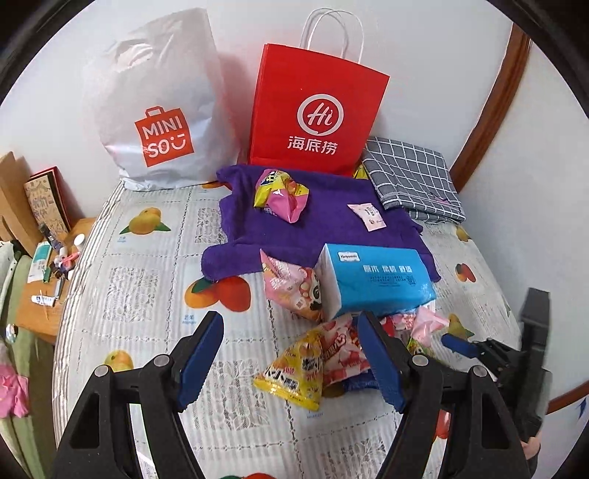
Question: What is the depth value of the white Miniso bag @ (158, 111) in m? Digits only.
Answer: 0.248

Question: What is the depth value of the red-and-white strawberry packet @ (342, 354) in m? Digits only.
Answer: 0.210

Question: What is the depth value of the crumpled yellow-pink packet @ (280, 195) in m? Digits only.
Answer: 0.334

